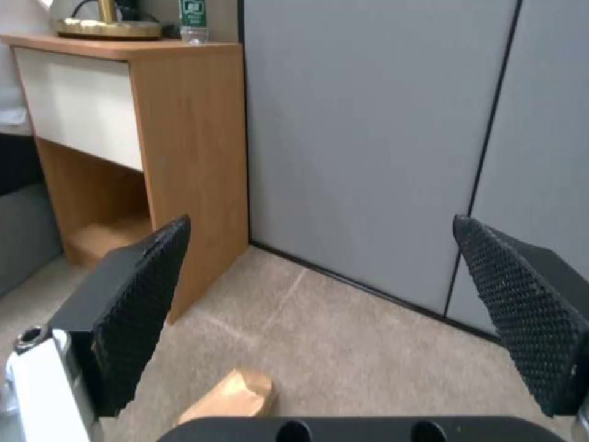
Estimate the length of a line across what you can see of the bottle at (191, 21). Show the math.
True span ≈ 5.4 cm
Edges: (181, 22), (206, 21)
Span in the image = √((206 − 181)² + (22 − 21)²) = 25 px
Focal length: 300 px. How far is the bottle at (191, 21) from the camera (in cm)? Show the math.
Depth = focal length × true span ÷ span in the image = 300 × 5.4 ÷ 25 = 64.8 cm
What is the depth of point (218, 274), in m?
0.814
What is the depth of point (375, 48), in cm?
60.4
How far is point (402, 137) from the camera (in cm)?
63.4
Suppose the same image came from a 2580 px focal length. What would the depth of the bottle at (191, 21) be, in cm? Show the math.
Depth = focal length × true span ÷ span in the image = 2580 × 5.4 ÷ 25 = 557.3 cm
